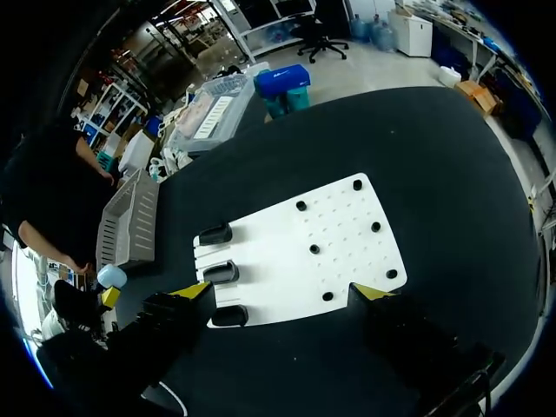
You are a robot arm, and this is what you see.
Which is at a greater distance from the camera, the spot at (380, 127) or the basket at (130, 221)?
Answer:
It would be the basket at (130, 221).
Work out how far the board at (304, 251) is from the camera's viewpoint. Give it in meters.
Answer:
Close to 0.228 meters.
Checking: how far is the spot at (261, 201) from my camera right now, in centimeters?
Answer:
The spot at (261, 201) sits about 28.1 centimeters away.
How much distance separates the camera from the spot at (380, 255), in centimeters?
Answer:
Maybe 19.4 centimeters.
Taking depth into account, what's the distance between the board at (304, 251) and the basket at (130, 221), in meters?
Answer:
Straight line: 0.360 meters.
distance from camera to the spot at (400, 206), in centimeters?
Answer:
It's 20.6 centimeters away.
